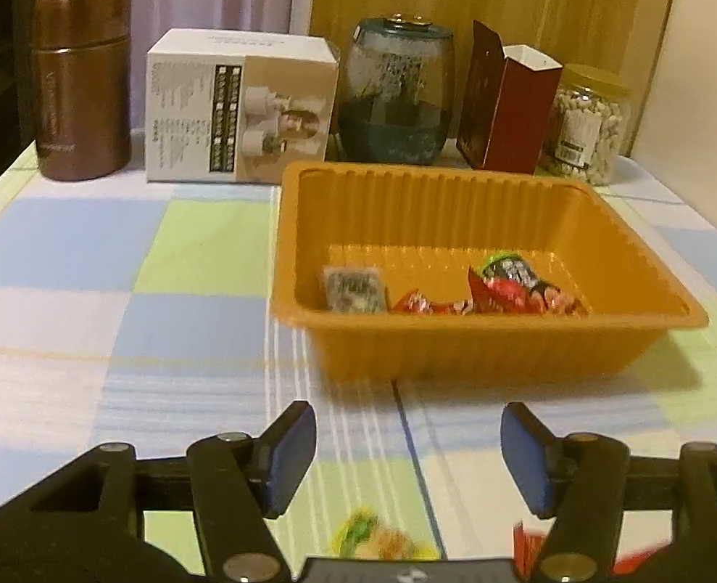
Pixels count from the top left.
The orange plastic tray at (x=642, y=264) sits 36.5 centimetres from the camera.
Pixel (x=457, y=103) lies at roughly 67.1 centimetres from the camera.
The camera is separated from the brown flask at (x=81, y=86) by 45.6 centimetres.
